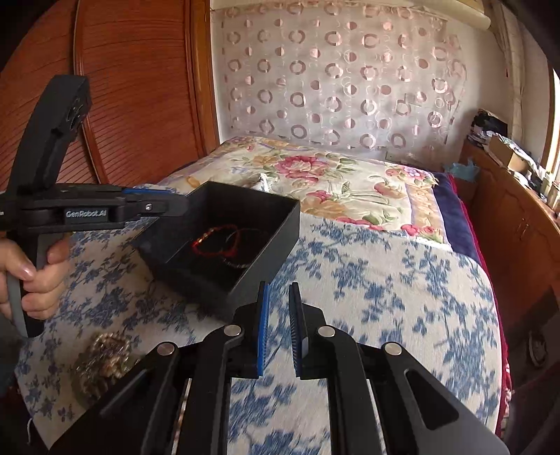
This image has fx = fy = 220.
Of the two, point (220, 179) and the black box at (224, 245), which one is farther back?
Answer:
point (220, 179)
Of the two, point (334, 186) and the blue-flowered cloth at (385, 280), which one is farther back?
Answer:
point (334, 186)
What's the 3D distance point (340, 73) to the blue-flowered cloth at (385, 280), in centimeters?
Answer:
around 191 centimeters
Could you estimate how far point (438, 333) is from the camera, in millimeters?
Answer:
around 150 millimeters
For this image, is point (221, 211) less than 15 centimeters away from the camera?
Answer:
no
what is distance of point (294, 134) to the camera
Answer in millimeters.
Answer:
around 1918 millimeters
